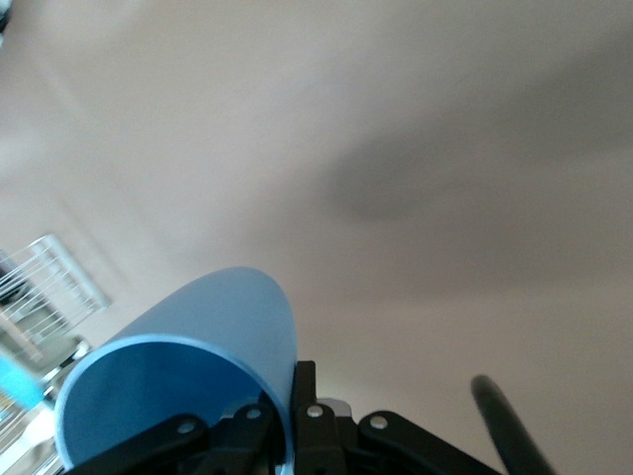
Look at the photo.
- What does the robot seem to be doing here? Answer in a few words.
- Gripping and moving a cup
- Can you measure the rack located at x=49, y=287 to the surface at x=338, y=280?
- 99.5 centimetres.
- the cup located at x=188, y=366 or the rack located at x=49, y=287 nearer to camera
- The cup.
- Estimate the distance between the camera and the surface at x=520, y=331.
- 39.8 centimetres.
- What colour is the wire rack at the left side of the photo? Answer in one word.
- White
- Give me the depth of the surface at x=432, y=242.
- 39.3 centimetres.
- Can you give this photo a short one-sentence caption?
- A robot gripper holds a blue cup above a pale surface, with a white wire rack off to the left.
